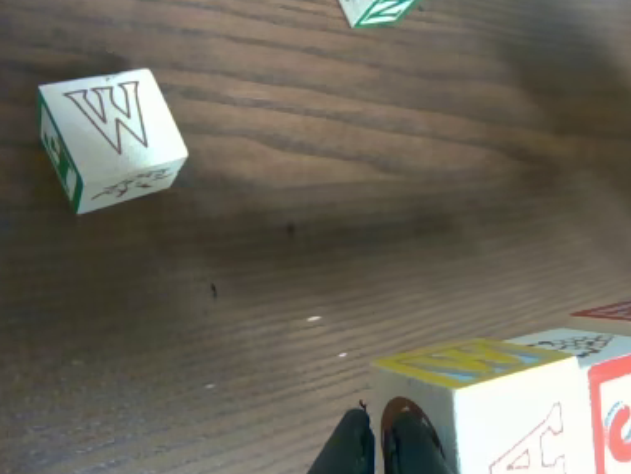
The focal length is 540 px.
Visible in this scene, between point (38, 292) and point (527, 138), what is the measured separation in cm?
24.0

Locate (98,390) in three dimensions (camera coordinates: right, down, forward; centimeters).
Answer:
(-6.3, 4.5, 16.7)

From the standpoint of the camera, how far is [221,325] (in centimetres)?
18.7

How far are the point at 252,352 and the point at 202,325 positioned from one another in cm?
1.9

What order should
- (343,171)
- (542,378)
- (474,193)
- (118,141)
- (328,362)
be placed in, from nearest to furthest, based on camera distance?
(542,378), (118,141), (328,362), (343,171), (474,193)

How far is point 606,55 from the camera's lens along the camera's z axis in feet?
1.138

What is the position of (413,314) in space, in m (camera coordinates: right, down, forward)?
(0.041, 0.032, 0.222)

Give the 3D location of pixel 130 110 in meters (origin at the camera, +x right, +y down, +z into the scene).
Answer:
(-0.052, -0.036, 0.161)

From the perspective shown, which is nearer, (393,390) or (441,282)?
(393,390)

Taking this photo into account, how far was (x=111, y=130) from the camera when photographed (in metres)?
0.158

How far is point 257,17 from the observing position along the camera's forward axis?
0.743ft

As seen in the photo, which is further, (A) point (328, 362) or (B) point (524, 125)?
(B) point (524, 125)

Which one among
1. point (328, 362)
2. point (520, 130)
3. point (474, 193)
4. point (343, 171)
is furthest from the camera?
point (520, 130)

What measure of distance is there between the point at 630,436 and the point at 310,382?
0.390ft

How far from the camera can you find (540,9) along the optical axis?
1.060 ft

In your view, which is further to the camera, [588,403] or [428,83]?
[428,83]

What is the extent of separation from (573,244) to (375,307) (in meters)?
0.137

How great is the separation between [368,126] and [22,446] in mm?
169

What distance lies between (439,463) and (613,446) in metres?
0.045

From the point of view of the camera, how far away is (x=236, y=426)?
181 mm

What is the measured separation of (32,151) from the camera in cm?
17.6

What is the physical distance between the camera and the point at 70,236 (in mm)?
175

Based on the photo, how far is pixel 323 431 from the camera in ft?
0.631
